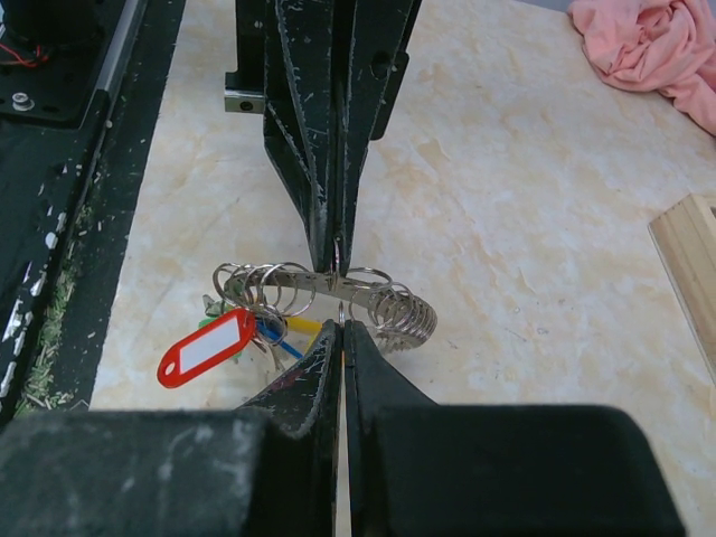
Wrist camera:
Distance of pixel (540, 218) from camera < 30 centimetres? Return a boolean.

false

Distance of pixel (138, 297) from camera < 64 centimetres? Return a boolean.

true

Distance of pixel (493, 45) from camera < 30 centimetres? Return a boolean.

false

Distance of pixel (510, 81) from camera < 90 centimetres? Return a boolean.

true

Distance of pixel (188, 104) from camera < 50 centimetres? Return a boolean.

true

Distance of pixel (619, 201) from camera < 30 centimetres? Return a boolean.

false

